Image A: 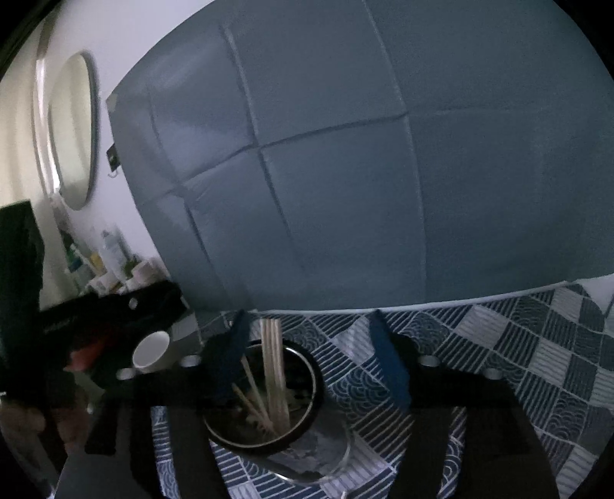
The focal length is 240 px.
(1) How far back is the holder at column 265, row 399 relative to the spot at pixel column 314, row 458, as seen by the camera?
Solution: 5.0 cm.
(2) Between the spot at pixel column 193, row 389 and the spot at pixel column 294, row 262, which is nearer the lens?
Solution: The spot at pixel column 193, row 389.
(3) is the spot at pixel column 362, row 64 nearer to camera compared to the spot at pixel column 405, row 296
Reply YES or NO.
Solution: YES.
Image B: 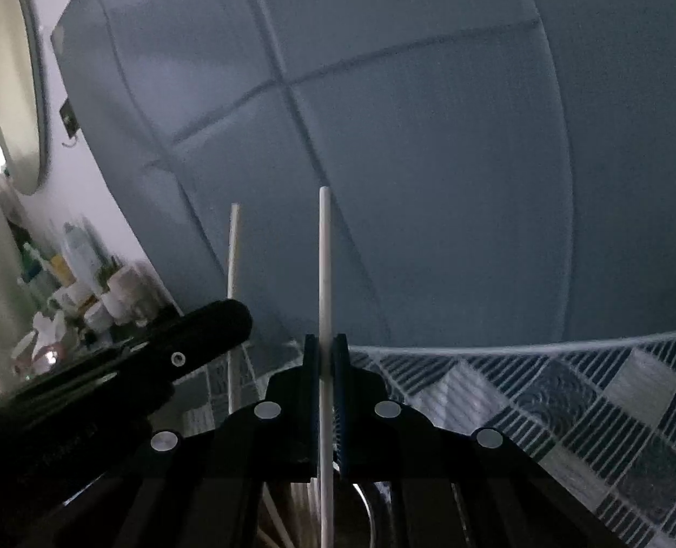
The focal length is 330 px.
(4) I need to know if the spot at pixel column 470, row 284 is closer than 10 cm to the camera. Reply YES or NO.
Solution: NO.
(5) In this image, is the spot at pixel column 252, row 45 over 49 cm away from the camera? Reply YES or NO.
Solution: NO.
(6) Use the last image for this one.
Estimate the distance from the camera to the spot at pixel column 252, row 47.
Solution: 22.9 cm.
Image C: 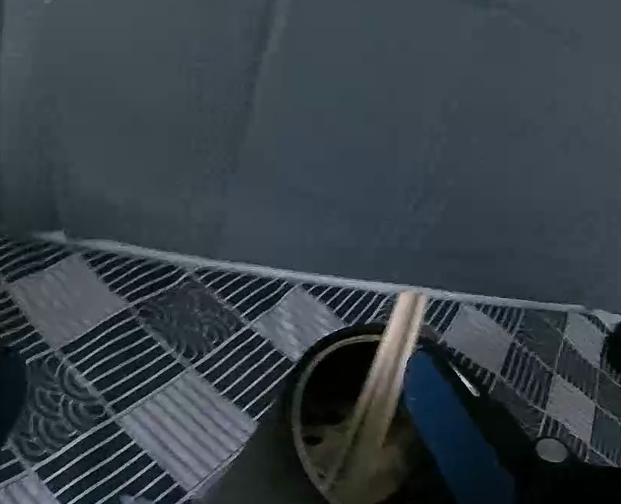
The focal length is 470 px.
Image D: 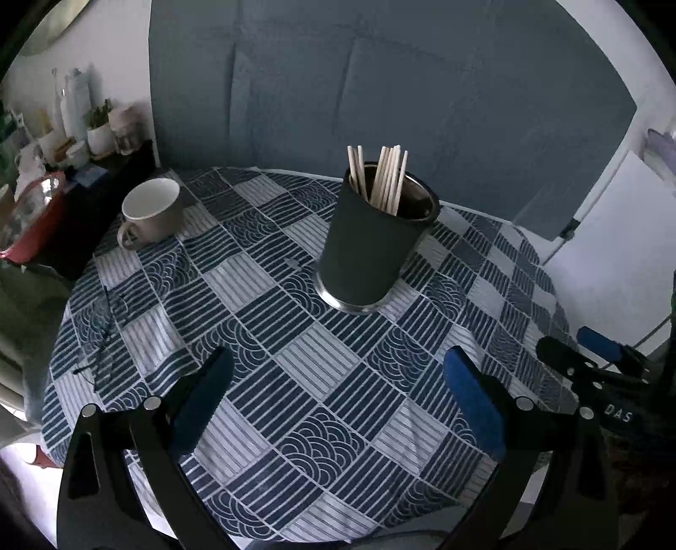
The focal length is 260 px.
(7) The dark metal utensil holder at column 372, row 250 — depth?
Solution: 26.4 cm.
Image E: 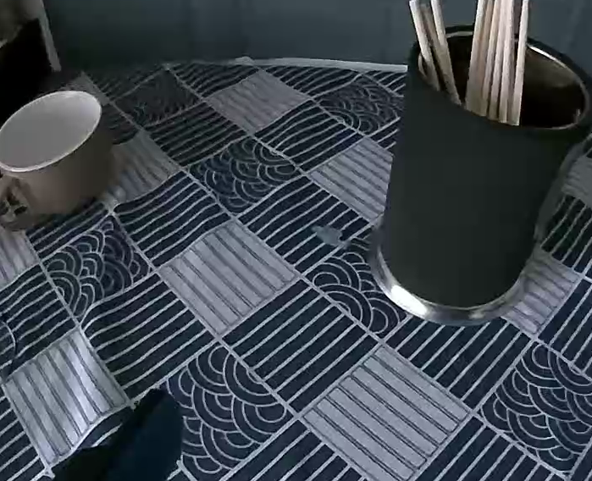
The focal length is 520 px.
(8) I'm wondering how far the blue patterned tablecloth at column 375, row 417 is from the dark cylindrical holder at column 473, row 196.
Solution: 14.5 cm.
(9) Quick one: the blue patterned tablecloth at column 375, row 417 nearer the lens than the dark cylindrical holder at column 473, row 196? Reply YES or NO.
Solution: NO.
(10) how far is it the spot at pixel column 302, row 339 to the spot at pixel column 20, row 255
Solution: 24.6 cm.
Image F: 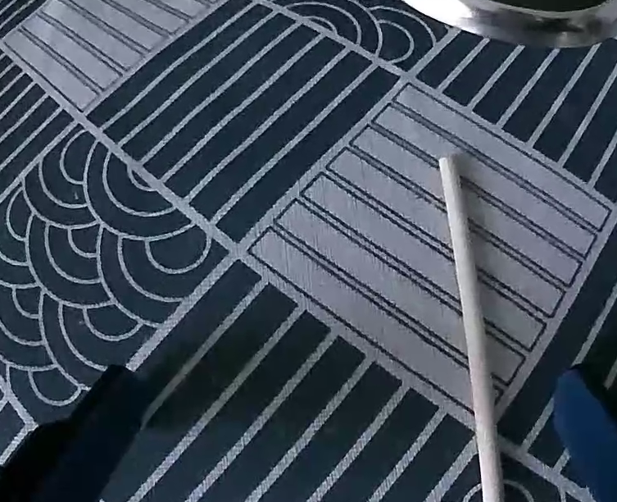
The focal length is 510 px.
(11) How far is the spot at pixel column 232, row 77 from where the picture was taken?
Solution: 15.4 cm.
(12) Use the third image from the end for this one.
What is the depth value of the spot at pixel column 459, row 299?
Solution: 40.3 cm.
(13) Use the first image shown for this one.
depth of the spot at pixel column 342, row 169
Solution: 29.9 cm.
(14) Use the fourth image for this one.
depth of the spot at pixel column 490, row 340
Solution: 37.2 cm.
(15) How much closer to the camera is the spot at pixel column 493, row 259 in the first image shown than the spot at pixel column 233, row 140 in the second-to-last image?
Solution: 18.0 cm.
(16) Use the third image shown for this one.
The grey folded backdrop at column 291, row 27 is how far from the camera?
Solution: 30.7 cm.
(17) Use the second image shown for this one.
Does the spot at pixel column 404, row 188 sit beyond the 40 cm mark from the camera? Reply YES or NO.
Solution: NO.
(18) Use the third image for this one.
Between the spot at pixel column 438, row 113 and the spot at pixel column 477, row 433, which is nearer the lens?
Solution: The spot at pixel column 477, row 433.
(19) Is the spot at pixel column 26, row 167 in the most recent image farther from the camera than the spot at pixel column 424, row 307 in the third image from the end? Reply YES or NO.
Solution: NO.
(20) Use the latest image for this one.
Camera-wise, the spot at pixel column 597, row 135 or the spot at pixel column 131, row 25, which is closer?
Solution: The spot at pixel column 597, row 135.
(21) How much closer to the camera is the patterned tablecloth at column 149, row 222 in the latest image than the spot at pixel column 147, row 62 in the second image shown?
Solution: 13.3 cm.
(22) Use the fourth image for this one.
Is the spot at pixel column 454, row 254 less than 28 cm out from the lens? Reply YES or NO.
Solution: NO.
